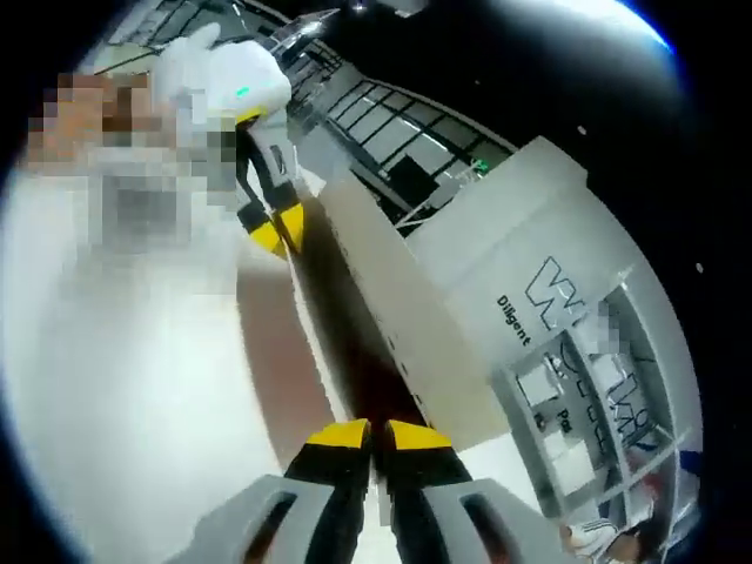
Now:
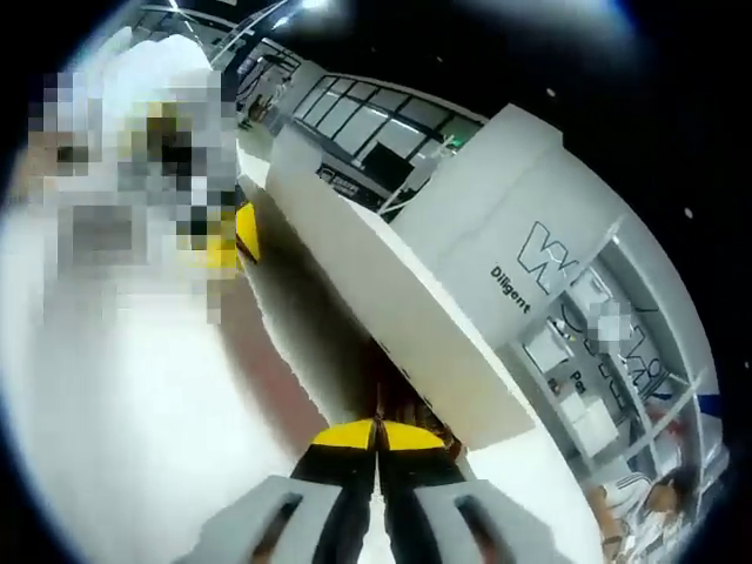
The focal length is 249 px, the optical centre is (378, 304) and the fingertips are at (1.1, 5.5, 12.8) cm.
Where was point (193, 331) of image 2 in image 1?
[219, 324]
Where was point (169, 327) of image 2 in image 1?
[199, 314]
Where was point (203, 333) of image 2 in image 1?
[229, 326]
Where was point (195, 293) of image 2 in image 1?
[227, 280]
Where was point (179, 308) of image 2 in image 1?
[210, 295]
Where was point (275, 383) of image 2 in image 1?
[285, 382]
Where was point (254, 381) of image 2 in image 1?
[268, 377]
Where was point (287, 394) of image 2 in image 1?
[294, 393]
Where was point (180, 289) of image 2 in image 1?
[213, 275]
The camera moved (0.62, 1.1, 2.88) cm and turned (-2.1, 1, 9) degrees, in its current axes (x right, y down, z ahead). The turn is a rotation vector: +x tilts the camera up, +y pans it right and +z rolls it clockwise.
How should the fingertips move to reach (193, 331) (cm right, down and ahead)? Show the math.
Match in image 1: (219, 324)
Lens distortion: too large to triangulate
Depth by eye ≈ 14.8 cm
Right of the camera ≈ -13.9 cm
Down from the camera ≈ 2.1 cm
Offset = (right, down, depth) - fingertips = (-13.9, 2.1, 14.8) - (1.1, 5.5, 12.8) = (-15.0, -3.4, 2.0) cm
If I closed now, would that point be between the fingertips? no
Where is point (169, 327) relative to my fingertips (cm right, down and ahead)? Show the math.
Match in image 1: (199, 314)
Lens distortion: too large to triangulate
Depth by eye ≈ 13.4 cm
Right of the camera ≈ -15.3 cm
Down from the camera ≈ 1.7 cm
Offset = (right, down, depth) - fingertips = (-15.3, 1.7, 13.4) - (1.1, 5.5, 12.8) = (-16.4, -3.8, 0.6) cm
If I closed now, would that point be between the fingertips? no
